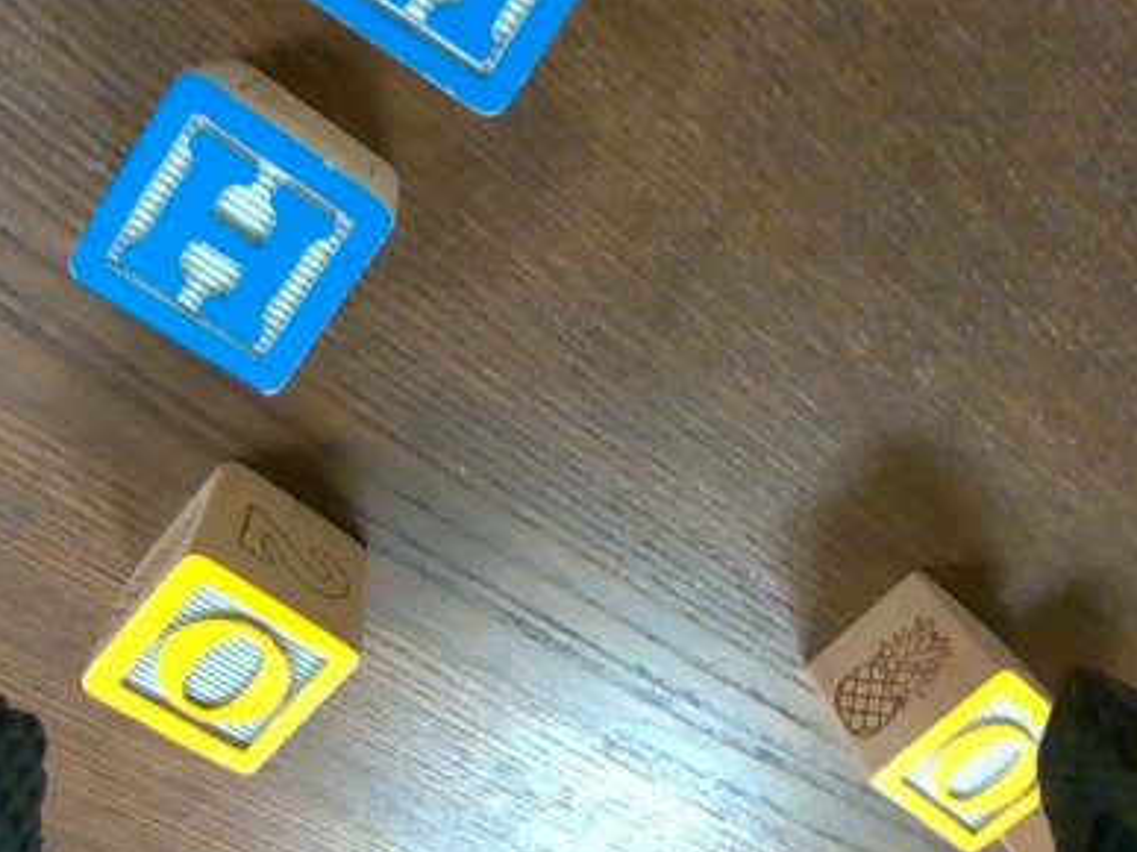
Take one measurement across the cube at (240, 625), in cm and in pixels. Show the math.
Physical size ≈ 4.0 cm
Edges: (169, 735), (313, 513)
Apparent size = √((313 - 169)² + (735 - 513)²) = 265 px
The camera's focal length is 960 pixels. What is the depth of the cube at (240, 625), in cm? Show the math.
Depth = focal length × physical size / apparent size = 960 × 4.0 / 265 = 14.5 cm
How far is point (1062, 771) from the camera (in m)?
0.085
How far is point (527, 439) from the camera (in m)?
0.164
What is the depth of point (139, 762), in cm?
18.3
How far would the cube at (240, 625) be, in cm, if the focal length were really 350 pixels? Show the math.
Depth = focal length × physical size / apparent size = 350 × 4.0 / 265 = 5.3 cm
